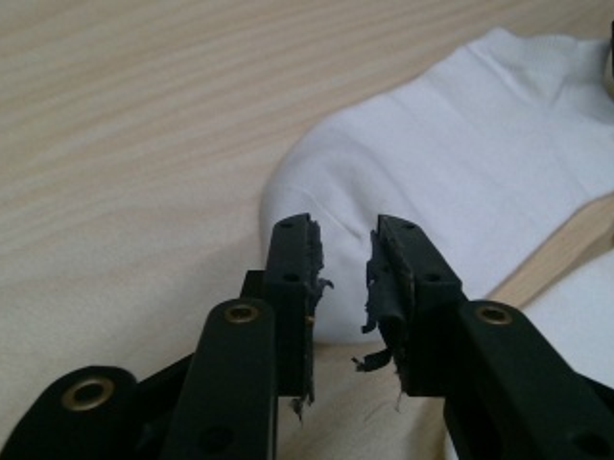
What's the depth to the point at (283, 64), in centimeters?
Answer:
16.4
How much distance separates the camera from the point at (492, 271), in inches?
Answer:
5.5
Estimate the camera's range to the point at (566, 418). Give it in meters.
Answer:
0.046
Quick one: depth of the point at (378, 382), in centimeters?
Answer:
11.6
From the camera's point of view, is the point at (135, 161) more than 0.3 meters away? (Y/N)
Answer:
N.
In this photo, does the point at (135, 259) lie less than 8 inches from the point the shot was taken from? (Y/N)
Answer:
Y.
